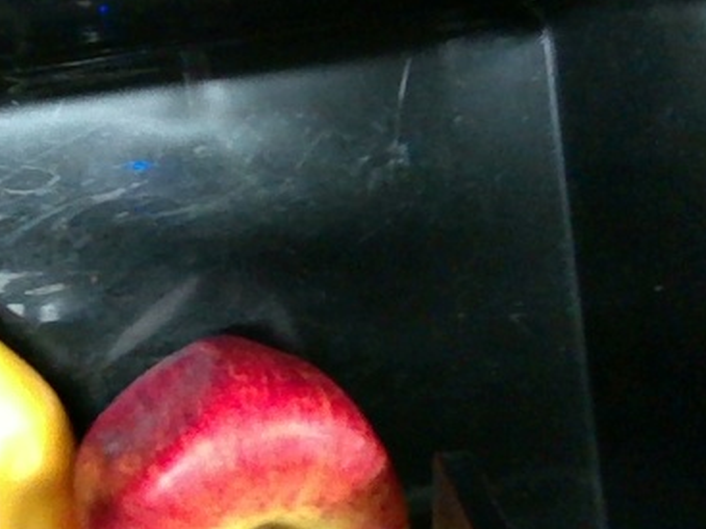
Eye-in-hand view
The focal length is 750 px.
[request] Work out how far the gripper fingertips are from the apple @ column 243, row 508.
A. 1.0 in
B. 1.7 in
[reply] A
